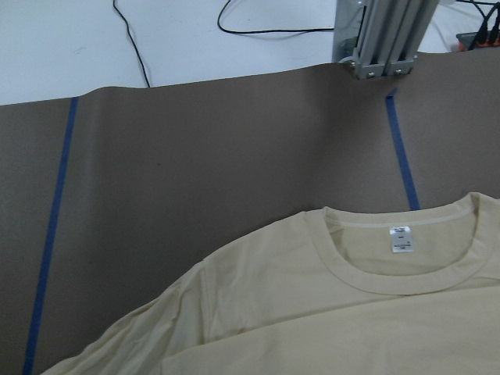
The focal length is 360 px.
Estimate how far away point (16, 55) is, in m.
0.67
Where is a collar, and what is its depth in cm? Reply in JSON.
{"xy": [406, 277], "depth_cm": 35.0}
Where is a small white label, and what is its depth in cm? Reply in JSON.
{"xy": [400, 240], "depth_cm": 36.4}
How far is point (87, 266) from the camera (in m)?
0.39
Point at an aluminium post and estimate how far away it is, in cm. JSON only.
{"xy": [382, 40], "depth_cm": 39.0}
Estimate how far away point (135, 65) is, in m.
0.64
